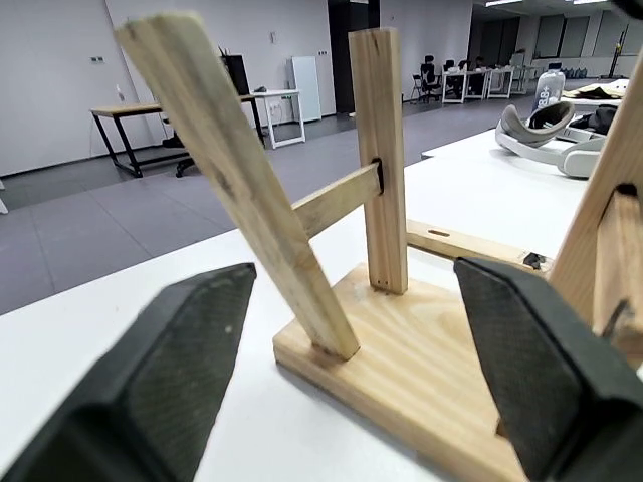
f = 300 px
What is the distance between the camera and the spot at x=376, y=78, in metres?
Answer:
0.194 metres
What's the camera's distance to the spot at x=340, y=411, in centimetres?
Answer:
21.2 centimetres
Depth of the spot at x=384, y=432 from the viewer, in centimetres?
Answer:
19.6 centimetres
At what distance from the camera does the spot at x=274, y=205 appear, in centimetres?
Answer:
14.7 centimetres
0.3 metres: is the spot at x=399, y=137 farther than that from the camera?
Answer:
nope
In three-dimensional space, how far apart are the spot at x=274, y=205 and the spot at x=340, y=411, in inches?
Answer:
6.0 inches
